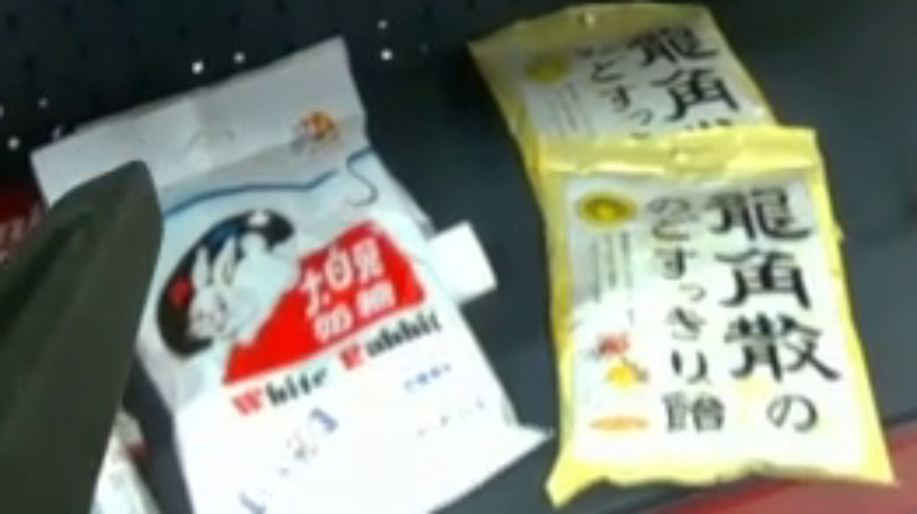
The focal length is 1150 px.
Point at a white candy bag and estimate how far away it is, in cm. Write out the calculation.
Pixel: (320, 368)
Edges: (156, 380), (432, 242)
Size in the image = √((432 − 156)² + (380 − 242)²) = 309 px
Physical size ≈ 12.1 cm
Depth = focal length × physical size / size in the image = 1150 × 12.1 / 309 = 45.0 cm
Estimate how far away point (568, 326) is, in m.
0.47
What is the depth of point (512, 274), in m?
0.51
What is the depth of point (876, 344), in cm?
49.1
